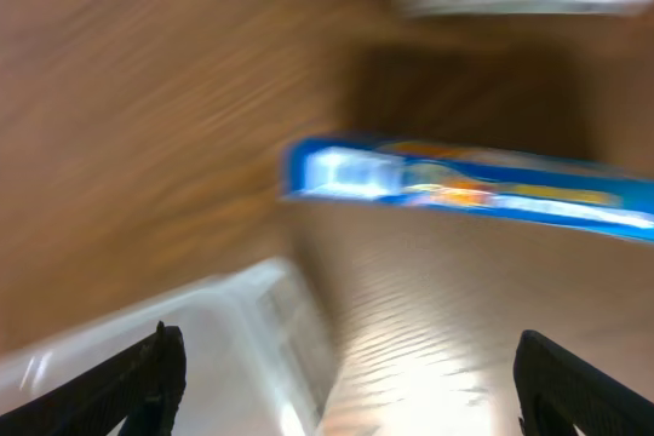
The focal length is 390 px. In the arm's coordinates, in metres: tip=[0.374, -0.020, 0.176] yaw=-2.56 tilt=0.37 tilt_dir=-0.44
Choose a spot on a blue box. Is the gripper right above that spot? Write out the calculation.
Blue box: at (497, 193)
Where the gripper would land: (404, 236)
Error right in the picture ~ 0.044 m
Error up in the picture ~ 0.037 m
Picture right, in the arm's axes = (cos(yaw), sin(yaw)) = (cos(-2.56), sin(-2.56)) = (-0.836, -0.549)
Picture up, in the arm's axes = (-sin(yaw), cos(yaw)) = (0.549, -0.836)
Move = error right * picture right + error up * picture up = 0.044 * (-0.836, -0.549) + 0.037 * (0.549, -0.836) = (-0.016, -0.055) m
Target = tip + move = (0.374, -0.020) + (-0.016, -0.055) = (0.358, -0.075) m
Length of the move = sqrt((-0.016)**2 + (-0.055)**2) = 0.057 m
Lined up (within 0.02 m)? 0.057 >= 0.02, so no
